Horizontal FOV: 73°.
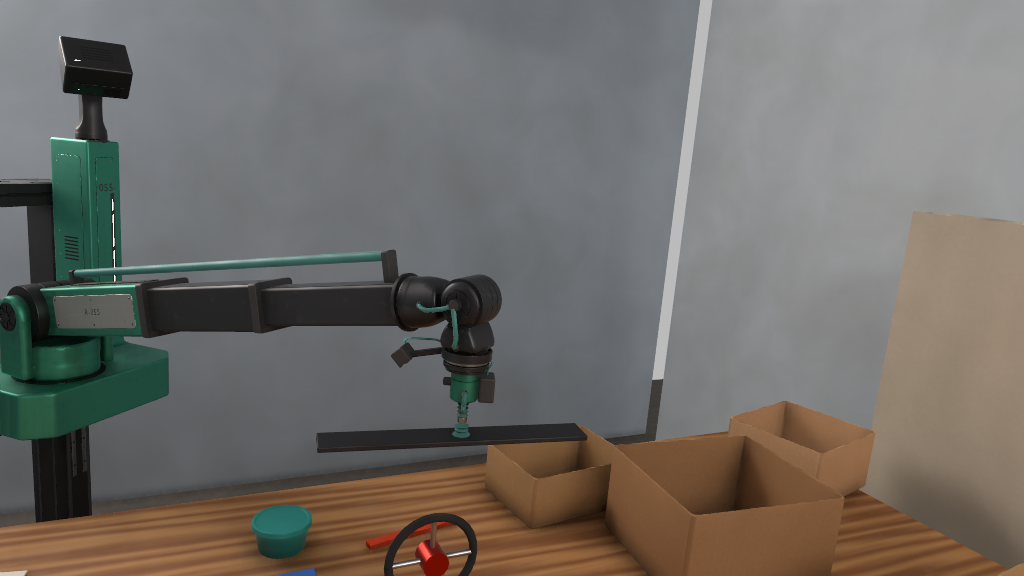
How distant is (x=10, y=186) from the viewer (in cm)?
144.9

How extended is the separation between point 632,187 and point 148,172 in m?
2.063

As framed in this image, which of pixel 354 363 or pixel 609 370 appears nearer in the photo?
pixel 354 363

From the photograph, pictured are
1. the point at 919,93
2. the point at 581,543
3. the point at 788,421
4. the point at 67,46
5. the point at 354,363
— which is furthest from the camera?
the point at 354,363

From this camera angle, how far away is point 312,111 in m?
2.649

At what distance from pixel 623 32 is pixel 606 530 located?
8.133 feet

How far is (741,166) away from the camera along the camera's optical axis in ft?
9.091

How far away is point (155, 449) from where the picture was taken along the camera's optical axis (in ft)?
8.725

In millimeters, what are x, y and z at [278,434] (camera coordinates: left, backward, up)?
(955, -2854, -599)

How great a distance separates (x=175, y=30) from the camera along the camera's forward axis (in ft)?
7.878

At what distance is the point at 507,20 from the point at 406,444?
2.378 metres

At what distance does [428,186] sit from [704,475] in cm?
187.9

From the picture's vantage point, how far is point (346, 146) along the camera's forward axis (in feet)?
8.960

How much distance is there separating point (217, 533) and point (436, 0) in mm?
2227

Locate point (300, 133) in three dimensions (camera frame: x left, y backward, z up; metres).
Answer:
(0.802, -2.647, 0.586)

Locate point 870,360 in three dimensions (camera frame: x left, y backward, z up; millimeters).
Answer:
(-1165, -2269, -236)

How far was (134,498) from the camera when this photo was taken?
2.659m

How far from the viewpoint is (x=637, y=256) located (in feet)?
11.316

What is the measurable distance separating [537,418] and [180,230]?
70.52 inches

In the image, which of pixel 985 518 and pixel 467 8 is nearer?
pixel 985 518

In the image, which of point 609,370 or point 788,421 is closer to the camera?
point 788,421

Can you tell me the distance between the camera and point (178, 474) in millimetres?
2716

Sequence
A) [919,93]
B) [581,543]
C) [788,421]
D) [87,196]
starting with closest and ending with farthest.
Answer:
[581,543] < [87,196] < [788,421] < [919,93]
